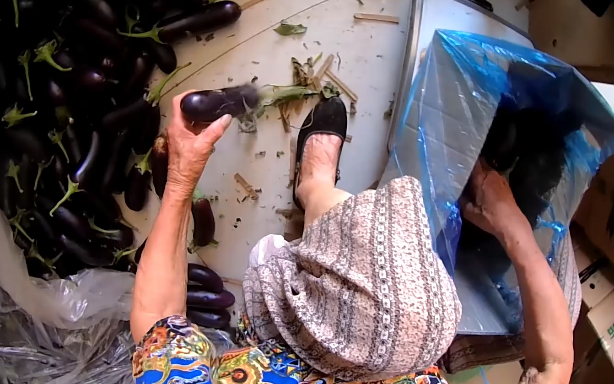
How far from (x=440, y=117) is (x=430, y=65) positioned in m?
0.06

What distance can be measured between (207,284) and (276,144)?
42.9 centimetres

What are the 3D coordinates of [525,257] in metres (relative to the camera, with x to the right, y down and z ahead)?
(0.264, 0.076, 0.253)

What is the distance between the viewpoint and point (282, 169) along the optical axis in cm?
60.3

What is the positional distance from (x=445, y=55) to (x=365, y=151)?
1.063 feet

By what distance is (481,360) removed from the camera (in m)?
0.34

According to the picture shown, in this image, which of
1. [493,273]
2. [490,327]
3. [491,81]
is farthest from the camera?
[493,273]

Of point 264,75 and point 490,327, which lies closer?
point 490,327

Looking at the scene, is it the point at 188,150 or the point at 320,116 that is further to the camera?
the point at 320,116

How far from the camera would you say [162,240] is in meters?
0.35

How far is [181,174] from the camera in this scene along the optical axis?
355 millimetres

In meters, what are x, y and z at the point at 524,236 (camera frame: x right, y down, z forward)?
(0.267, 0.052, 0.262)

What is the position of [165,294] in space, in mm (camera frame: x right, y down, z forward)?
(-194, 144, 335)

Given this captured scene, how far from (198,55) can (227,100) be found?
233 millimetres

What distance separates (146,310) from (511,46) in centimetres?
55.8

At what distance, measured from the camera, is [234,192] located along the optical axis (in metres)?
0.63

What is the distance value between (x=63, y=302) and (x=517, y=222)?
0.83 meters

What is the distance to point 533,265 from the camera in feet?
0.81

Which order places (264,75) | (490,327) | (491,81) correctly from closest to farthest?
(491,81) → (490,327) → (264,75)

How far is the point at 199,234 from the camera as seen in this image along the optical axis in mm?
646

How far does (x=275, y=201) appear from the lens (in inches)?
24.88

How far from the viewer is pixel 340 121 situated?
0.54m

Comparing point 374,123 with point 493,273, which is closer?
point 493,273
